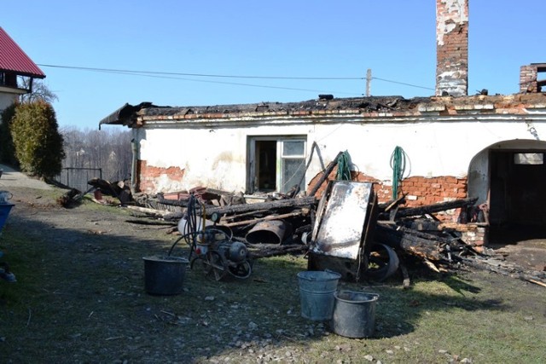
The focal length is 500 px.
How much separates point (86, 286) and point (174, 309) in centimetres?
139

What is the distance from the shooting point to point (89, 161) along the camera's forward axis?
132ft

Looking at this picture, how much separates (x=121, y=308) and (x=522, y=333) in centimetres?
481

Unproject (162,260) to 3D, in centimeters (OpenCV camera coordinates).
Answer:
(-139, 98, 627)

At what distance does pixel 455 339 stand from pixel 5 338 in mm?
4723

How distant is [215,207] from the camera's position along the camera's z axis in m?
11.5

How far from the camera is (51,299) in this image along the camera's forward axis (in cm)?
591

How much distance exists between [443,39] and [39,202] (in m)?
11.5

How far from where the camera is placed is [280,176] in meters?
13.4

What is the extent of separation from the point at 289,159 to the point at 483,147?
4.84 metres

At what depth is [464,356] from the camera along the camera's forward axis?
5.17 meters

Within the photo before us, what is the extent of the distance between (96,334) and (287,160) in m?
8.84

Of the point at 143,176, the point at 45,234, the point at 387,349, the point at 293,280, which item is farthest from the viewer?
the point at 143,176

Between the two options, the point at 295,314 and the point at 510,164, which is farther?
the point at 510,164

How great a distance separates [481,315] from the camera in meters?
6.71

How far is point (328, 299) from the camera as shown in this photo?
586 centimetres

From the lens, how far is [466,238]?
10883mm

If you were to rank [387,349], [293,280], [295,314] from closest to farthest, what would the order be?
[387,349], [295,314], [293,280]

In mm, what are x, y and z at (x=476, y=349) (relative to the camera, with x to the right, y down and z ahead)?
(2190, 1809, 5379)

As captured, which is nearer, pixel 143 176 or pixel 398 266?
pixel 398 266

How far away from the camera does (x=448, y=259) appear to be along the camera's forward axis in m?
9.08

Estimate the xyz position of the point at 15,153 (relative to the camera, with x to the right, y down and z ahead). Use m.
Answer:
(-9.27, -1.05, 18.02)

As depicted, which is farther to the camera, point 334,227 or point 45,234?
point 45,234
